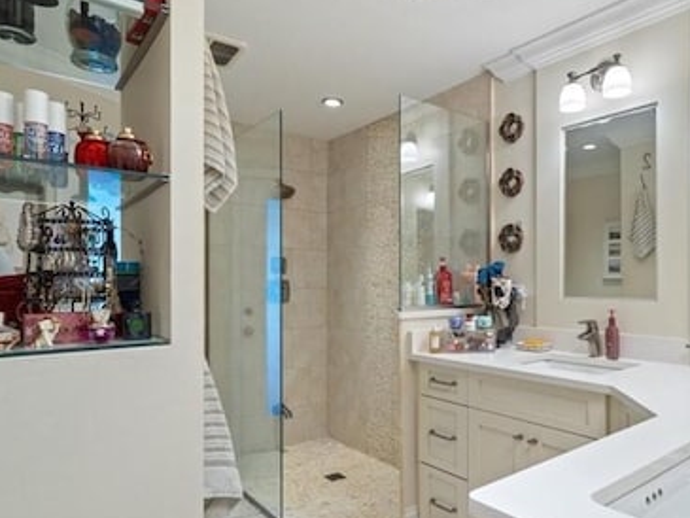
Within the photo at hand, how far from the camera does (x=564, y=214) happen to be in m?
2.41

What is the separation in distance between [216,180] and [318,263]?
2688mm

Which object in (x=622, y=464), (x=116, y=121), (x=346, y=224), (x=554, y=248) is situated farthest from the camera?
(x=346, y=224)

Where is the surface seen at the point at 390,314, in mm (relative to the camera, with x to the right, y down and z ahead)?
(339, 399, 3430)

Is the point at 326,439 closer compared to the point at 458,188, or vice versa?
the point at 458,188

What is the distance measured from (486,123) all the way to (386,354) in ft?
5.39

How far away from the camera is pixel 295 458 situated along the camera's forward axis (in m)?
3.61

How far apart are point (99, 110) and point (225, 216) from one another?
5.66 ft

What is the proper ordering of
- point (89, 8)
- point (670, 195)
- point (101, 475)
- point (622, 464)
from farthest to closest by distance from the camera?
point (670, 195)
point (89, 8)
point (101, 475)
point (622, 464)

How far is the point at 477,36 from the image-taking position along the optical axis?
7.88 feet

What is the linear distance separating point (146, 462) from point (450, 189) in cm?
220

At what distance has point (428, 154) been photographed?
2769 millimetres

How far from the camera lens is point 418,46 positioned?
8.33 feet

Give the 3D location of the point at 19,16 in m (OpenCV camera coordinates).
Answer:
(-0.66, -0.50, 1.20)

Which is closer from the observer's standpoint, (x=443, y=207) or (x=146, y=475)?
(x=146, y=475)

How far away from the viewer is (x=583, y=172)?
234 cm

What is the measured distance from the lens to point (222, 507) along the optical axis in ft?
4.92

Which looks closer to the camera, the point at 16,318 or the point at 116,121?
the point at 16,318

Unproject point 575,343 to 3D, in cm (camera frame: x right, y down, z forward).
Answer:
(115, 42, 228)

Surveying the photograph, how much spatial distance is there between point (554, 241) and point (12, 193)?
2172mm

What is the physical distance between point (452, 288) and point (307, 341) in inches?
66.7

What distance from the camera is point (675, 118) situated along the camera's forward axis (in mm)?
1979

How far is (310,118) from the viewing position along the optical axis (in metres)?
3.71
